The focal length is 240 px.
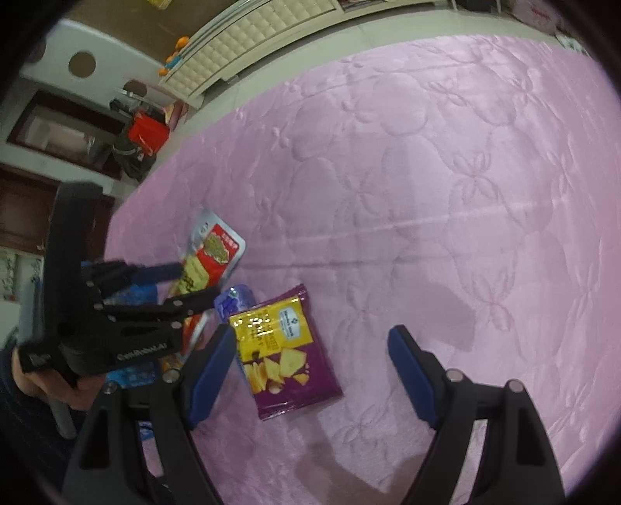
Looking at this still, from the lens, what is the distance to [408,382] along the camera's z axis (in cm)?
8.5

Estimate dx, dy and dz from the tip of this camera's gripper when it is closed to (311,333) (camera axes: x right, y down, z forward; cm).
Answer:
(-0.1, 0.7, 1.5)

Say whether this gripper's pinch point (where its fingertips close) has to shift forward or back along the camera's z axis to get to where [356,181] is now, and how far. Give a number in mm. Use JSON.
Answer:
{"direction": "forward", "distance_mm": 21}

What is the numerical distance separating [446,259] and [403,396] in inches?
3.26

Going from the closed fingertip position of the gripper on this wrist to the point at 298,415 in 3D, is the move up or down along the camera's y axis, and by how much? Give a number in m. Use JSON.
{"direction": "down", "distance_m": 0.072}

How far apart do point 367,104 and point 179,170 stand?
10.52 inches

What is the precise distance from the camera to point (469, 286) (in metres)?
0.109

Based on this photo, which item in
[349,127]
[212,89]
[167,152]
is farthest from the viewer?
[167,152]

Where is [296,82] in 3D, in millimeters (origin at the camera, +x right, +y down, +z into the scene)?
(-16, -188, 195)

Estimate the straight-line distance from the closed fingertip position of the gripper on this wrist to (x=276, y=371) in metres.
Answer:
0.041

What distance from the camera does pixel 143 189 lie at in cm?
35.8

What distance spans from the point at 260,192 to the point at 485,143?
17.8 centimetres

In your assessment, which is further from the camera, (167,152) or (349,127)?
(167,152)

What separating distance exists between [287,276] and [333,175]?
0.258 feet

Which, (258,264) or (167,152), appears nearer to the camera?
(258,264)

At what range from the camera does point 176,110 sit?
1360 mm

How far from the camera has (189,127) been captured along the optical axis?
1.227 metres

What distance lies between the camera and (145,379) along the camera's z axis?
0.222 metres

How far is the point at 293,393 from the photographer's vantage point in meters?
0.134

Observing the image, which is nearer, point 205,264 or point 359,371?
point 359,371

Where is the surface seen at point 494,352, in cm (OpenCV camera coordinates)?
(10.0, 4.9, 9.5)

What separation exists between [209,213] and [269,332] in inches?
5.68

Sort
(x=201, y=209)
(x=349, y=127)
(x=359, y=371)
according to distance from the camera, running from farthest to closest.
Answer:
(x=201, y=209), (x=349, y=127), (x=359, y=371)

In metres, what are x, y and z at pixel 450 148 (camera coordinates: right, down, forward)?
(0.089, -0.074, 0.121)

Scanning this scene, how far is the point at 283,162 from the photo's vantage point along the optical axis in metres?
0.185

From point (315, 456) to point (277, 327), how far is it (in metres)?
0.106

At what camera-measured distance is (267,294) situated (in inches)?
6.81
